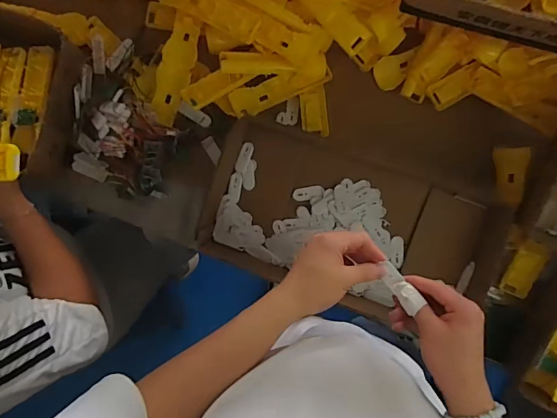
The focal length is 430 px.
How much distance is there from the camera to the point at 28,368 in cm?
51.9

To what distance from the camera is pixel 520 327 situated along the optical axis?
64.8cm

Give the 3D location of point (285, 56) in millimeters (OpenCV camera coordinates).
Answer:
(11, -232, 653)

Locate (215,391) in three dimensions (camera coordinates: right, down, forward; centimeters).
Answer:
(-6.2, 18.0, 42.2)

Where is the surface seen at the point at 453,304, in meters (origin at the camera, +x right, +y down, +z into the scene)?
(0.180, 0.098, 0.441)

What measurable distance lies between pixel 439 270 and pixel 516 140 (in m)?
0.242

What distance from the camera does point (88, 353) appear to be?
60.3cm

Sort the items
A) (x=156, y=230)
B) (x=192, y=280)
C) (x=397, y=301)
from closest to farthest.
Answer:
(x=397, y=301) → (x=156, y=230) → (x=192, y=280)

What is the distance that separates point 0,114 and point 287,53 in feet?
1.444

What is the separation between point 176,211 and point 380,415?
500 millimetres

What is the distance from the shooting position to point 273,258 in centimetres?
68.1

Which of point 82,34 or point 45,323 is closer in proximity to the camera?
point 45,323

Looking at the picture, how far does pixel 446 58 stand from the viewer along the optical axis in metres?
0.660

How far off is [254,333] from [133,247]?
1.844ft

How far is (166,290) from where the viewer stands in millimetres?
1219

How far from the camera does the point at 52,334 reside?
564 millimetres

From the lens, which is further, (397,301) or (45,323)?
(45,323)

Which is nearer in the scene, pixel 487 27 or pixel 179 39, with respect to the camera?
pixel 487 27

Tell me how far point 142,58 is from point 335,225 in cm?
40.8

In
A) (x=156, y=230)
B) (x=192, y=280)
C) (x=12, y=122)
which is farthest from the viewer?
(x=192, y=280)

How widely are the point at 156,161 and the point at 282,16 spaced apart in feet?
0.946

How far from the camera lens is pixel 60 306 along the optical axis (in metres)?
0.601

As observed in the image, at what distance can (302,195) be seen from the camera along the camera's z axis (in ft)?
2.250
